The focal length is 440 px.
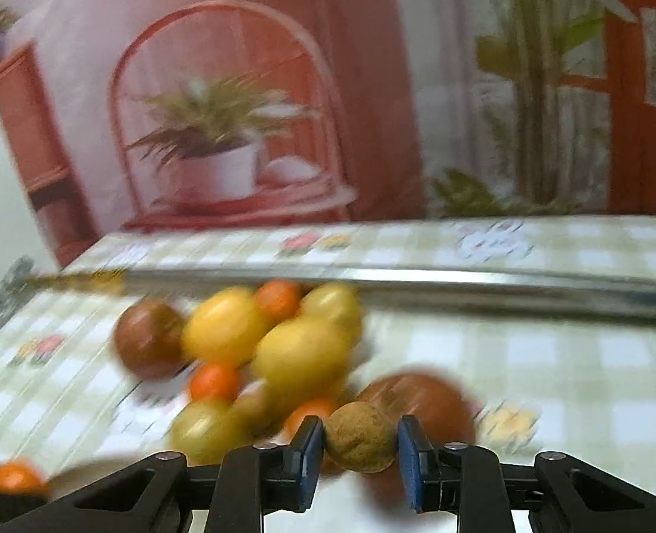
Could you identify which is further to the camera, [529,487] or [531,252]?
[531,252]

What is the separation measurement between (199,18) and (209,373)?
57.4 centimetres

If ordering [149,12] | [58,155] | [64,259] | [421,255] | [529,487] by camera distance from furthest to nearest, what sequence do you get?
1. [64,259]
2. [58,155]
3. [149,12]
4. [421,255]
5. [529,487]

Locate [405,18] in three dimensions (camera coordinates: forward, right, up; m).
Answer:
(0.544, 0.099, 0.346)

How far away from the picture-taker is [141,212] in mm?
823

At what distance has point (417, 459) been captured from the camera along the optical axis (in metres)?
0.098

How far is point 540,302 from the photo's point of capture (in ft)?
0.957

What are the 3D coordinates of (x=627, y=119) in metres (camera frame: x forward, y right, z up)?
(0.513, 0.419, 0.228)

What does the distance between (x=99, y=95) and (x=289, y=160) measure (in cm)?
38.7

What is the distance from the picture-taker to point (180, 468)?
85 mm

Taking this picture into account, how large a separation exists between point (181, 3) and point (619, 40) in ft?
2.097

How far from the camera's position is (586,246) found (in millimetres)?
370

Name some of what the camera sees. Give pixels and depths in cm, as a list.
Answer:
- table (621, 401): 21.7 cm
- brown fruit (361, 438): 12.8 cm

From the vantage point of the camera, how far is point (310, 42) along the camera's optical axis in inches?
23.33

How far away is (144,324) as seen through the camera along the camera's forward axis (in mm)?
309

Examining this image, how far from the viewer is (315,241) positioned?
1.604 feet

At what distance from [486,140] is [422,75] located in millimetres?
131

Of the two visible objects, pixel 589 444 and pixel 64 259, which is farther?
pixel 64 259
